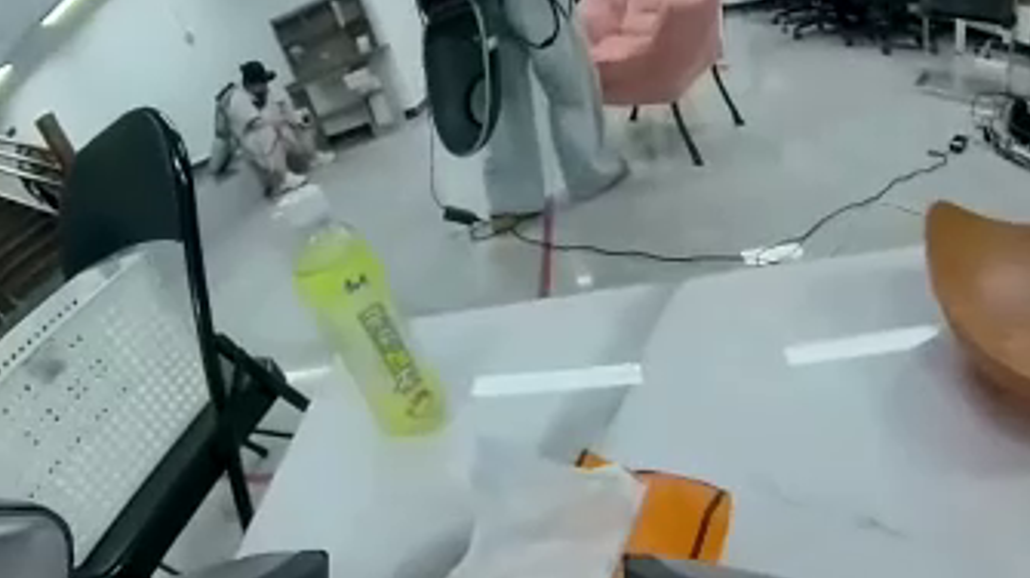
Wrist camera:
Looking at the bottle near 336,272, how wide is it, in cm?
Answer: 5.2
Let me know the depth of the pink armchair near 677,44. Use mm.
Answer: 1404
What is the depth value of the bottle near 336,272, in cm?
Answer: 29.5
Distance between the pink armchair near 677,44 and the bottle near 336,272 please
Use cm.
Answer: 167.9
